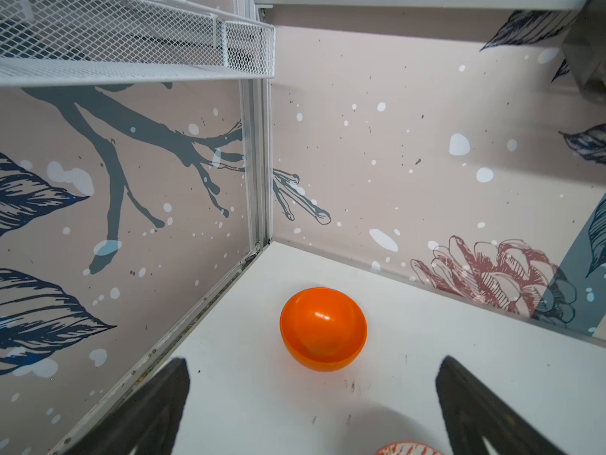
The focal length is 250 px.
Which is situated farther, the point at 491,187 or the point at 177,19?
the point at 491,187

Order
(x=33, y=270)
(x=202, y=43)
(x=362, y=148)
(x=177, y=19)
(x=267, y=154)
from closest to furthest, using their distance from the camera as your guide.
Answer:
(x=33, y=270) → (x=177, y=19) → (x=202, y=43) → (x=362, y=148) → (x=267, y=154)

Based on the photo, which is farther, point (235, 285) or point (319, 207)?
point (319, 207)

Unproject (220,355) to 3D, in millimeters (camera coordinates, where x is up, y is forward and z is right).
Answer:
(-161, 353, -111)

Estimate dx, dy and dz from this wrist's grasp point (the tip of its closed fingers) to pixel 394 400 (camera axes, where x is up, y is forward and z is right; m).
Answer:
(-0.149, 0.220, 0.111)

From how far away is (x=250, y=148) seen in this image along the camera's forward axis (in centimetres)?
49.3

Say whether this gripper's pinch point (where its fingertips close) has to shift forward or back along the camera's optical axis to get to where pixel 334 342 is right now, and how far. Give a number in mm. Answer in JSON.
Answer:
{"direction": "forward", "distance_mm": 257}

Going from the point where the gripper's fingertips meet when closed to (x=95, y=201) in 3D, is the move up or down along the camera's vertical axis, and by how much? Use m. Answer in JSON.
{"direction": "up", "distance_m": 0.075}

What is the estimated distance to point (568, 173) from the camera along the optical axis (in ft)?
1.171

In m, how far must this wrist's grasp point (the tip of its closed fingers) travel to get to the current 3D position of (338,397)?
0.267

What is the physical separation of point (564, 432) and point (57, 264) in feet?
1.917

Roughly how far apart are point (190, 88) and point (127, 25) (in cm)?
12.8

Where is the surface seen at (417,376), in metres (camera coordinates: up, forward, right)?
(-0.185, 0.341, 0.154)

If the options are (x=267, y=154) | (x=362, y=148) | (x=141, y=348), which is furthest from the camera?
(x=267, y=154)

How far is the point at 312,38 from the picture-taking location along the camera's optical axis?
0.405 metres

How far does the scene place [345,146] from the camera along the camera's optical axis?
0.463 m

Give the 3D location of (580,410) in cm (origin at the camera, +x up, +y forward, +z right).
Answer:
(-21.3, 31.3, 34.6)

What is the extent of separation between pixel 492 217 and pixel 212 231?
48.7 centimetres

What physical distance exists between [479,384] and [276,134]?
488 mm

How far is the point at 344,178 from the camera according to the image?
48.9cm

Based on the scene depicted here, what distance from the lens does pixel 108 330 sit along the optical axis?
0.333 m

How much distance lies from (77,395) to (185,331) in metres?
0.142

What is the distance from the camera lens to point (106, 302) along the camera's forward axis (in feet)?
1.057

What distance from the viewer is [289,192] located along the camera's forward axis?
0.548 m

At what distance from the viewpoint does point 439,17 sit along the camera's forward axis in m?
0.337

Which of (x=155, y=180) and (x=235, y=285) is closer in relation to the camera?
(x=155, y=180)

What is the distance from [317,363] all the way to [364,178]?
0.309 m
